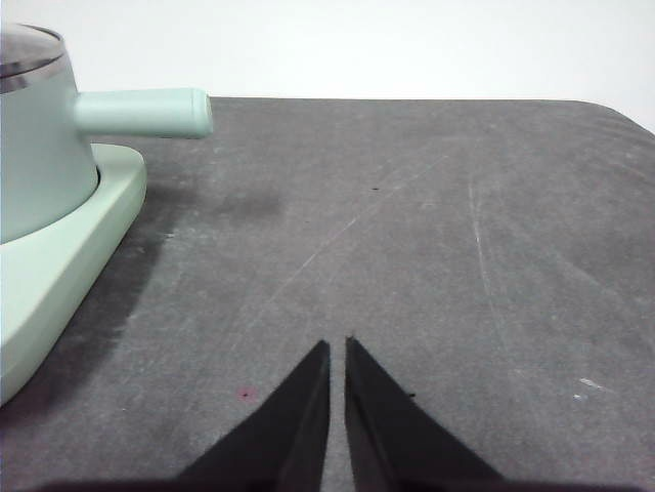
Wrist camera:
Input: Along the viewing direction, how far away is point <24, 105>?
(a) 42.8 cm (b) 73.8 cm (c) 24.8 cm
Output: c
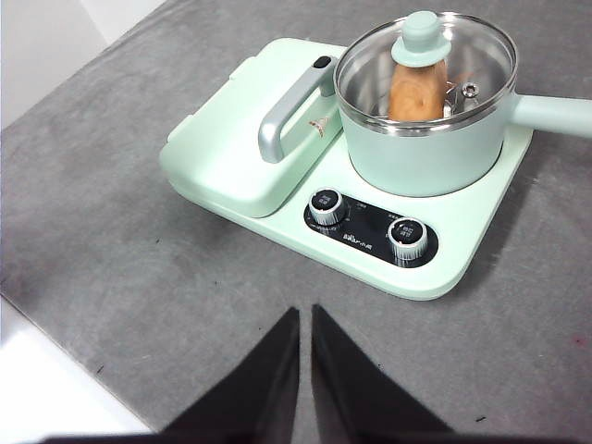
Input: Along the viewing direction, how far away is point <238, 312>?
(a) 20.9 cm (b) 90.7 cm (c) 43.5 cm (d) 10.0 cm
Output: c
